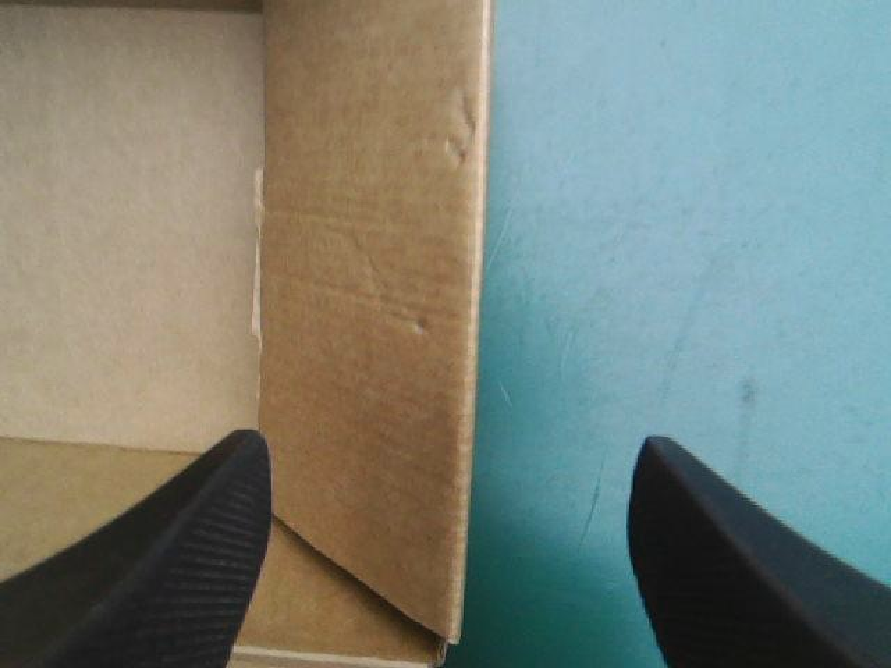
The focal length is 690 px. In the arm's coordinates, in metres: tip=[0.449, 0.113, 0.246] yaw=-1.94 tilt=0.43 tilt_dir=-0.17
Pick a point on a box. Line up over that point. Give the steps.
Box: pixel (242, 184)
Going straight down, the gripper lands at: (463, 447)
Gap right in the picture ≈ -0.098 m
Gap up in the picture ≈ 0.087 m
Picture right, in the arm's axes = (cos(yaw), sin(yaw)) = (cos(-1.94), sin(-1.94)) = (-0.361, -0.933)
Picture up, in the arm's axes = (-sin(yaw), cos(yaw)) = (0.933, -0.361)
Move = gap right × picture right + gap up × picture up = -0.098 × (-0.361, -0.933) + 0.087 × (0.933, -0.361) = (0.117, 0.060) m
Target = tip + move = (0.449, 0.113) + (0.117, 0.060) = (0.566, 0.173) m
Length of the move = √(0.117² + 0.060²) = 0.131 m
Lined up already (within 0.02 m)? 0.131 ≥ 0.02, so no
